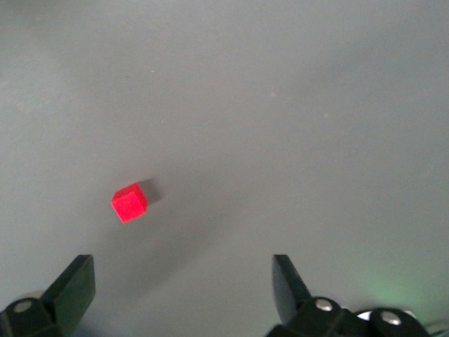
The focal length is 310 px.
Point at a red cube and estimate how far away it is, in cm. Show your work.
Location: (128, 202)
Endpoints: (122, 188), (136, 217)
Span in pixels = √((136 - 122)² + (217 - 188)²) = 32 px
Actual span ≈ 4.4 cm
Depth = focal length · actual span / span in pixels = 310 · 4.4 / 32 = 42.6 cm
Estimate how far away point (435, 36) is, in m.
0.427
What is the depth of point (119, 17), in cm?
37.7
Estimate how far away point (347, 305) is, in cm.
54.5
